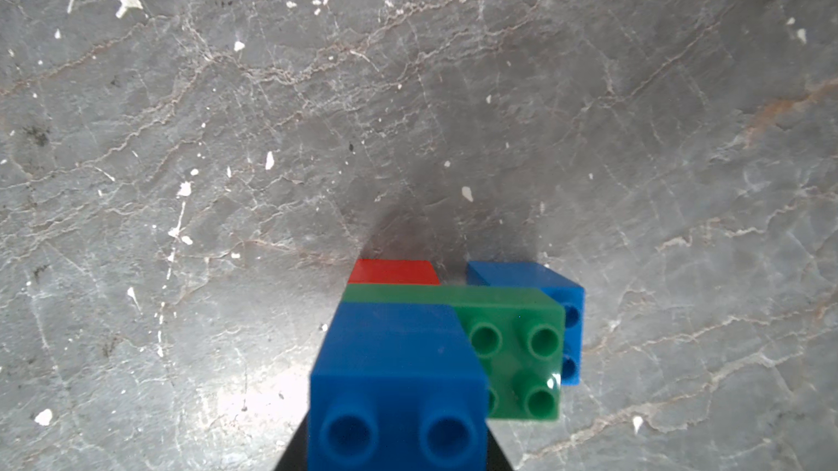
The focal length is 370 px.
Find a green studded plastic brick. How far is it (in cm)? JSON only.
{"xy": [513, 323], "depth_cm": 10.5}
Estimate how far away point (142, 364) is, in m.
0.160
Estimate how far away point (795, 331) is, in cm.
16.9
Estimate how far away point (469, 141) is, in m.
0.158
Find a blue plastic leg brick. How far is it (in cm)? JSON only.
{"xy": [400, 387], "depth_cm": 6.3}
